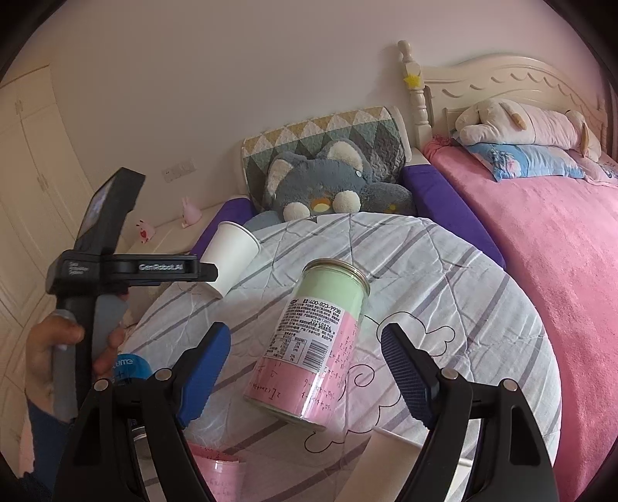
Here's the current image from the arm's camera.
Q: Compute the depth of point (372, 383) in camera coordinates.
(A) 17.6 cm
(B) 36.5 cm
(C) 75.8 cm
(D) 157.4 cm
A: (A) 17.6 cm
Q: Compute the depth of point (147, 92) in camera coordinates.
(A) 35.6 cm
(B) 85.7 cm
(C) 55.2 cm
A: (B) 85.7 cm
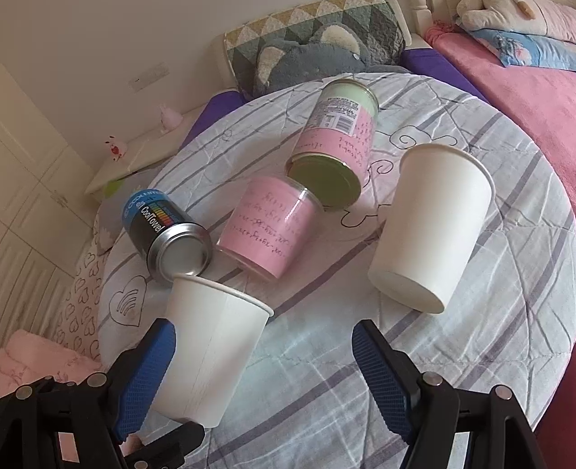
Q: Compute the depth of point (354, 182) in camera coordinates.
(A) 10.9 cm
(B) 21.4 cm
(C) 41.9 cm
A: (B) 21.4 cm
Q: Compute the depth of point (417, 354) in camera coordinates.
(A) 14.8 cm
(B) 7.7 cm
(C) 28.6 cm
(D) 55.3 cm
A: (A) 14.8 cm
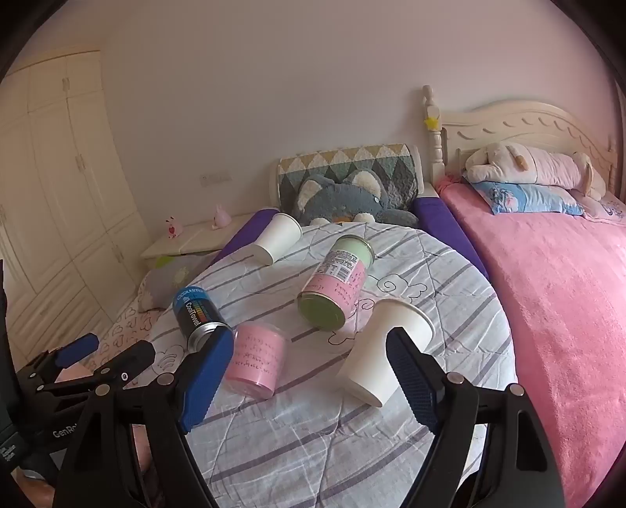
Q: Compute the depth of point (157, 207) in camera coordinates.
(A) 166.3 cm
(B) 333.3 cm
A: (A) 166.3 cm
Q: Compute the depth of point (451, 121) in camera coordinates.
(A) 88.2 cm
(B) 53.0 cm
(C) 19.2 cm
(D) 31.9 cm
A: (A) 88.2 cm
